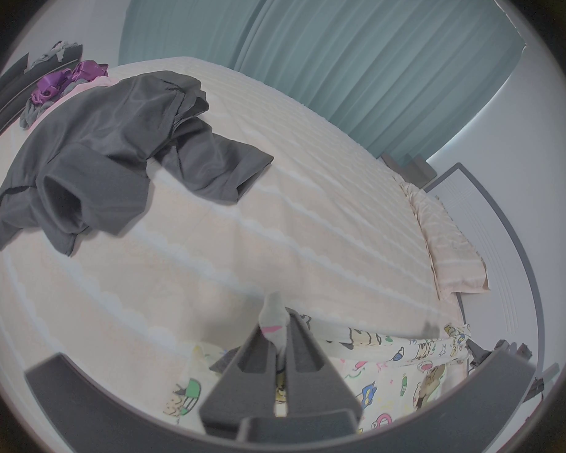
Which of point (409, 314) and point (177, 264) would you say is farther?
point (409, 314)

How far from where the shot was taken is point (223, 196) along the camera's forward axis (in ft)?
0.61

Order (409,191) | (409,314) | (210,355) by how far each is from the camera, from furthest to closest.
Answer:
(409,191) > (409,314) > (210,355)

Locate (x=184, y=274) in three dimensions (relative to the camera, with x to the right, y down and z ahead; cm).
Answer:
(-9.5, 4.6, 13.5)

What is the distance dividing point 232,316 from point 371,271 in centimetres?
25.2

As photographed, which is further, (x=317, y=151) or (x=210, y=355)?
(x=317, y=151)

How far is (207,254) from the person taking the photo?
15.7 centimetres

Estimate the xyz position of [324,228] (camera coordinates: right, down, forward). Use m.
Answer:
(0.071, 0.003, 0.266)

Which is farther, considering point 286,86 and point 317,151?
point 286,86

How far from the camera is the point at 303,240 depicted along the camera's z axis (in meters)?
0.23

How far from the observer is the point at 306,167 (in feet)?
1.16

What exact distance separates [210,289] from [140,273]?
0.07 meters

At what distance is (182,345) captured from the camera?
0.10m

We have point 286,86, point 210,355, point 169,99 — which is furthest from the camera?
point 286,86

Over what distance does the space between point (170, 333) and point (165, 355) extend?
21 mm

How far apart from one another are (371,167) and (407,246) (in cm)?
45.3

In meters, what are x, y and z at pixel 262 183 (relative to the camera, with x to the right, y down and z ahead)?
(-0.033, -0.069, 0.253)

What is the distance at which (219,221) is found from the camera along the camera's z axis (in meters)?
0.18

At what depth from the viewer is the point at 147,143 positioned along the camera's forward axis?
0.14 meters

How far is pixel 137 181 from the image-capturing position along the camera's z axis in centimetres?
13.1

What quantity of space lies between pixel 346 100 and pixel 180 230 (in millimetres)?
1357

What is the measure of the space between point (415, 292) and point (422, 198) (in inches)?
25.21

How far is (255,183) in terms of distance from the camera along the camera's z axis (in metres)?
0.25
